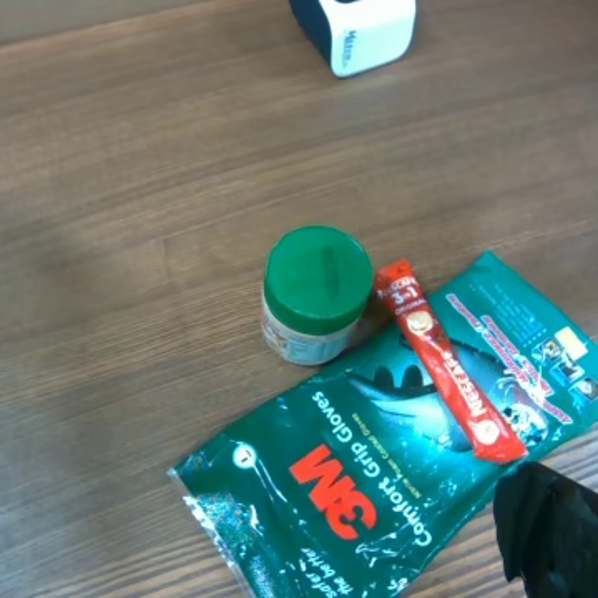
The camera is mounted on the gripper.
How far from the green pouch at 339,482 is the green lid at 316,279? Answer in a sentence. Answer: The vector from the green lid at 316,279 to the green pouch at 339,482 has a length of 12.7 cm.
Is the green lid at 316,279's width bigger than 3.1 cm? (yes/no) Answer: Yes.
